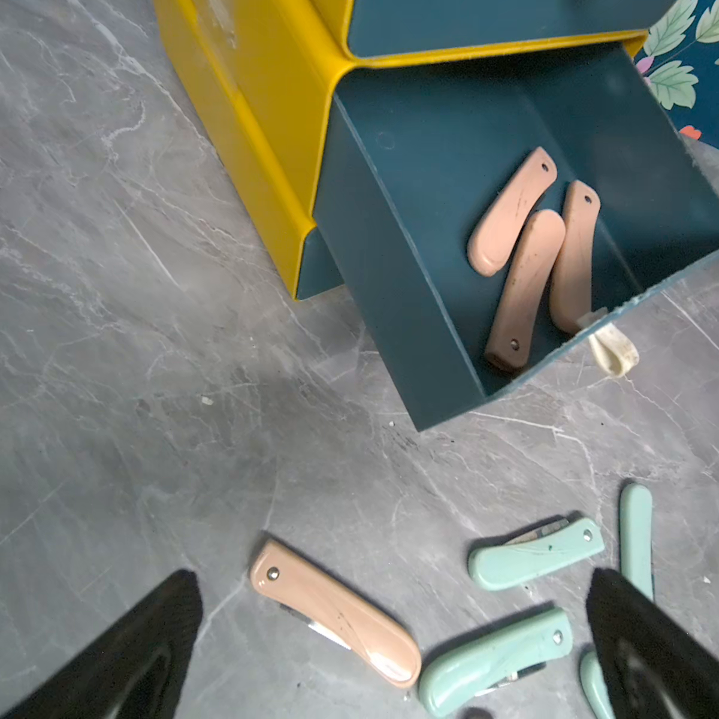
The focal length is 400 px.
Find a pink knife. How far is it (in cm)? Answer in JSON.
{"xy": [338, 612], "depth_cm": 20.3}
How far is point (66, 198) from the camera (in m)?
0.235
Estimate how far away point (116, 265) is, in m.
0.231
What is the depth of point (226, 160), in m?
0.255
